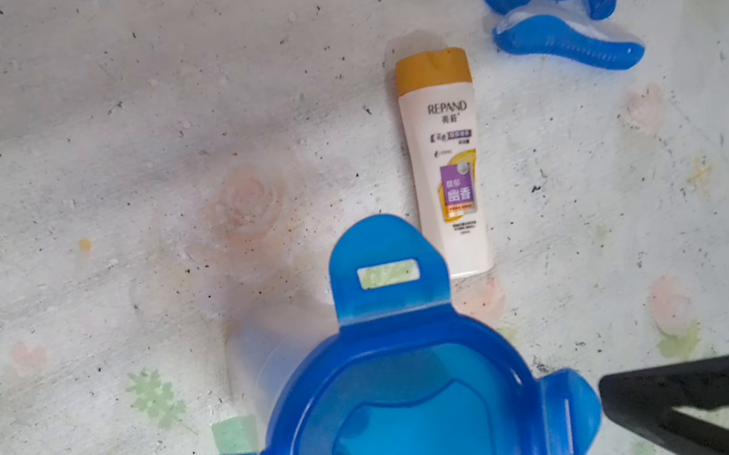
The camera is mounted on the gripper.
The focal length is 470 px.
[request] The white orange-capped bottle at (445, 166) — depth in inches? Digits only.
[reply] 10.9
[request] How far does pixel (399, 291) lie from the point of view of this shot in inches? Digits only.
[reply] 5.0
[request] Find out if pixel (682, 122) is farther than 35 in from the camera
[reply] Nope.
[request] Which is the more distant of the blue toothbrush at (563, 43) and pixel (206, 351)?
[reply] blue toothbrush at (563, 43)
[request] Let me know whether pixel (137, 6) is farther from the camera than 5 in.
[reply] Yep.
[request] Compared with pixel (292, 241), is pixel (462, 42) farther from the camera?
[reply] Yep.
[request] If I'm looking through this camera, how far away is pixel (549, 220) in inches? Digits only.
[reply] 13.2
